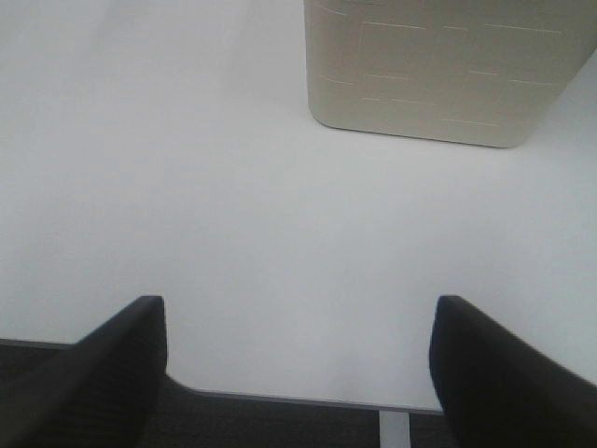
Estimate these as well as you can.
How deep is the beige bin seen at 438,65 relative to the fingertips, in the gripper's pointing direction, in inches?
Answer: 10.7in
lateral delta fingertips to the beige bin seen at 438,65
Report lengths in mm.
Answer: right by 113mm
